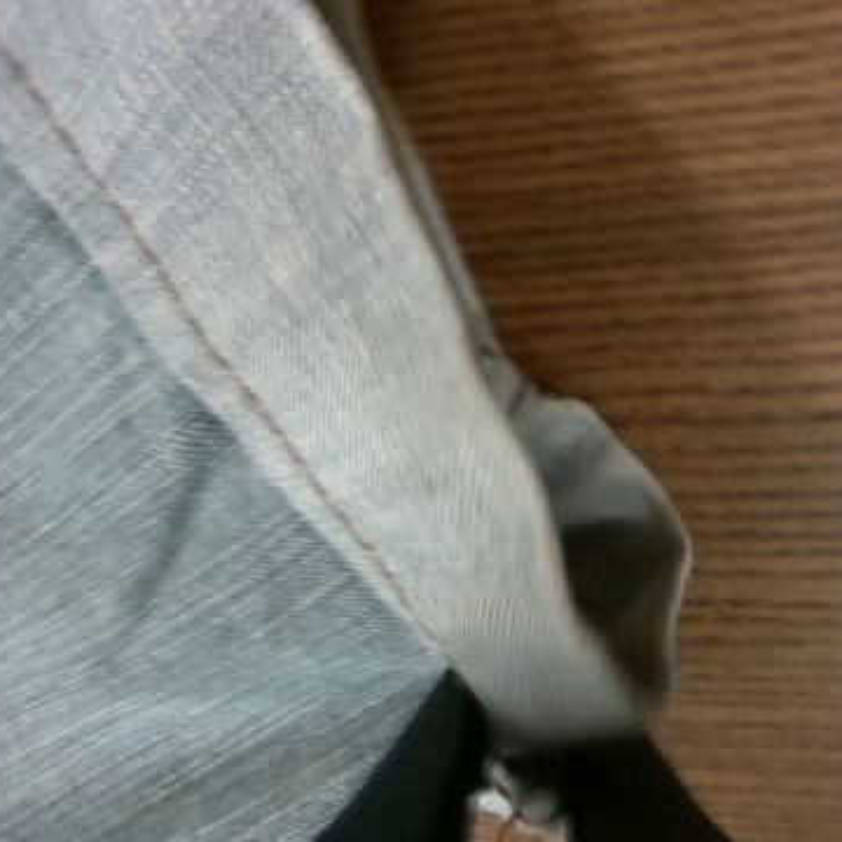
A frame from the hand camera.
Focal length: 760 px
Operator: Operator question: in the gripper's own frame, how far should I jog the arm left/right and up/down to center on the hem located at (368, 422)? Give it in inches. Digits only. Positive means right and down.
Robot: (-0.8, -1.2)
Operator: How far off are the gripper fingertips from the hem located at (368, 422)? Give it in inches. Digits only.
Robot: 1.6
